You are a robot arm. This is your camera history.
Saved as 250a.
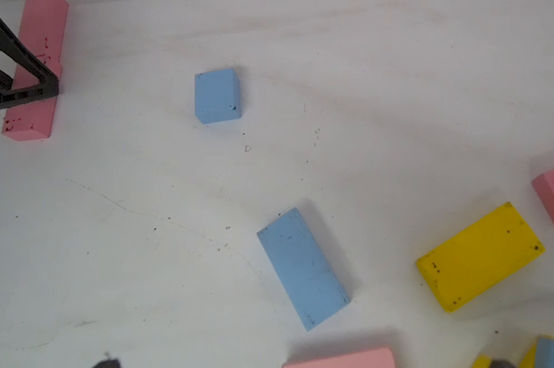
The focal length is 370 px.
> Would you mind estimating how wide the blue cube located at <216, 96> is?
The blue cube located at <216, 96>: about 0.033 m.
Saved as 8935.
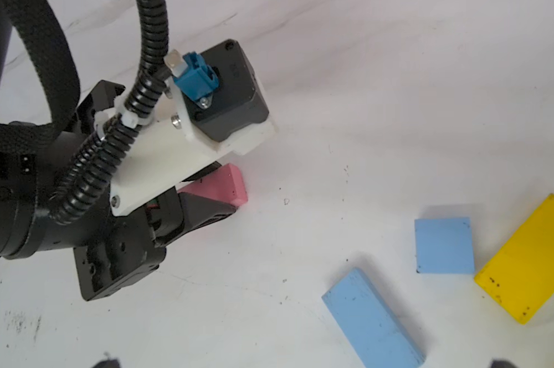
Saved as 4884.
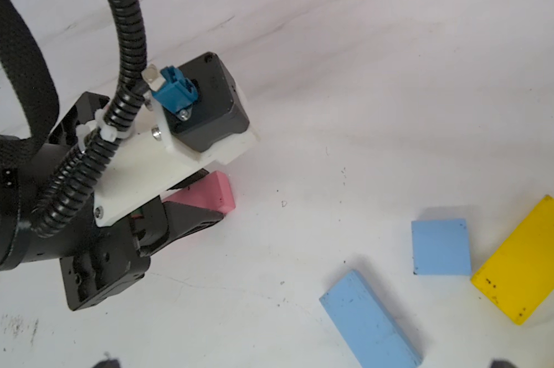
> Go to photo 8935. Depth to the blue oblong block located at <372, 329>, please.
I'd estimate 0.215 m.
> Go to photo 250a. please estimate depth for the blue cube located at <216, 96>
Roughly 0.258 m.
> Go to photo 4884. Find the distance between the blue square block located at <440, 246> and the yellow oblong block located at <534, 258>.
About 0.046 m, straight-line.
